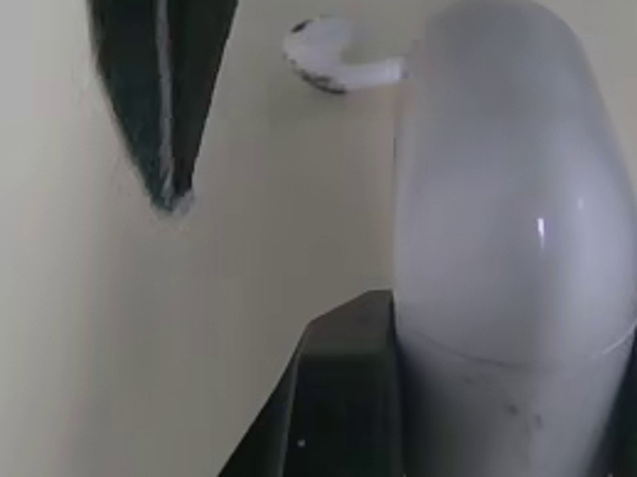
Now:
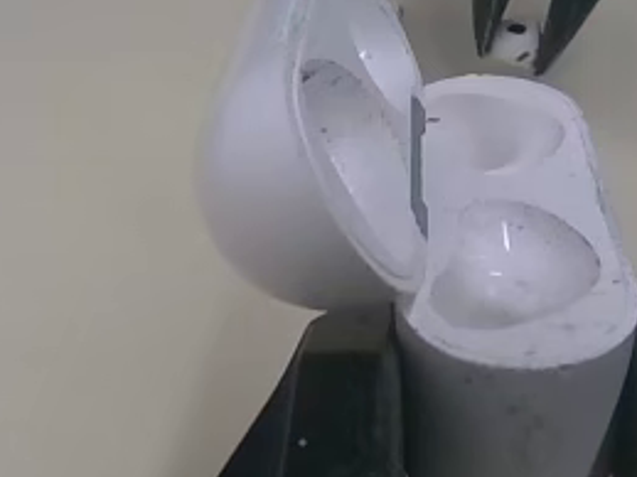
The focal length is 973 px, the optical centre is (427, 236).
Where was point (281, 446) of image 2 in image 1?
on the gripper
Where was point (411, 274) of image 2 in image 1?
moved
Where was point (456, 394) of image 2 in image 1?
on the gripper
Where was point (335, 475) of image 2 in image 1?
on the gripper
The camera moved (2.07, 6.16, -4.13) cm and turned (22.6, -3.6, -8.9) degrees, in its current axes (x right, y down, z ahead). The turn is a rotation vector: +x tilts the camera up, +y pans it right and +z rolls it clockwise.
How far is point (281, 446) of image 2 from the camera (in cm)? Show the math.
Same point in image 1: it moves with the camera, so can't triangulate
Depth by eye ~ 6.8 cm
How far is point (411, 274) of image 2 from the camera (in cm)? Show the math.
Same point in image 1: it moved, so can't triangulate
Depth by eye ~ 8.1 cm
